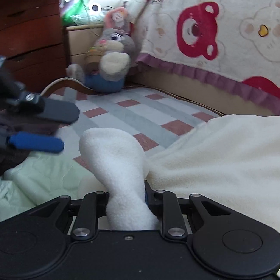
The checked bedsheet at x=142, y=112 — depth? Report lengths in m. The checked bedsheet at x=142, y=112 sits about 0.515 m away.
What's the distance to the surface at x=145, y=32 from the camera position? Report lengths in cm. Roughly 62.0 cm from the viewpoint.
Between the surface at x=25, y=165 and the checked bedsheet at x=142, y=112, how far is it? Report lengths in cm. approx 37.4 cm
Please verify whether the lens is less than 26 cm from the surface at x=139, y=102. no
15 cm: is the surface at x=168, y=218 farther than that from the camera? no
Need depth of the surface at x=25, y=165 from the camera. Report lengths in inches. It's 10.1 in away.
